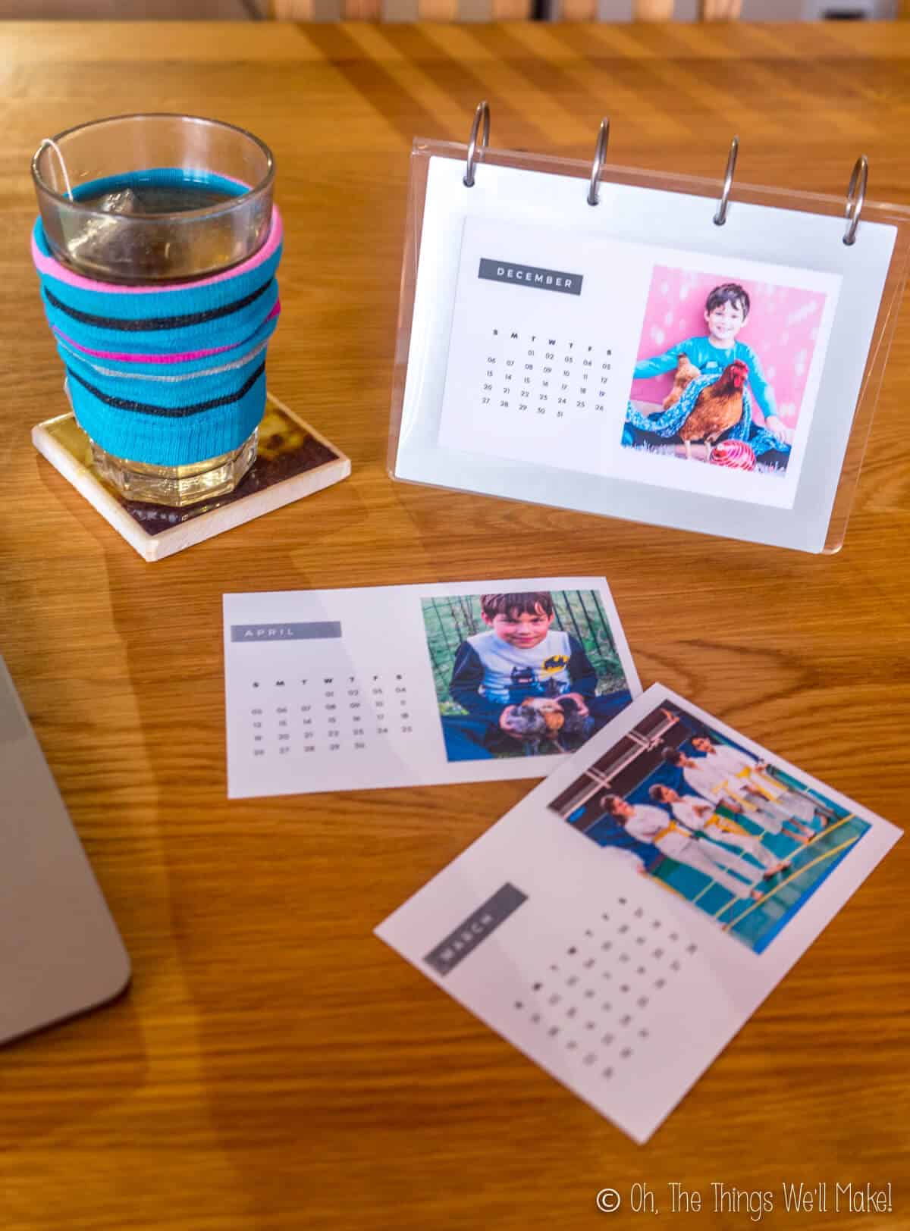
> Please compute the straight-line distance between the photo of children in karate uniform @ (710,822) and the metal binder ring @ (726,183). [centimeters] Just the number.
22.8
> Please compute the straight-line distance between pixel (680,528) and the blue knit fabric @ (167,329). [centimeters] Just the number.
20.9
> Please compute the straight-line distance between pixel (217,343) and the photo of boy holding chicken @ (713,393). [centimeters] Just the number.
18.2
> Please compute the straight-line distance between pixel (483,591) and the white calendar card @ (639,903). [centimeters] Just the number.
14.7
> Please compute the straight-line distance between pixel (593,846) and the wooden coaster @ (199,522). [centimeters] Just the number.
19.9
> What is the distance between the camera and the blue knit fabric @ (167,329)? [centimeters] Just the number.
62.2
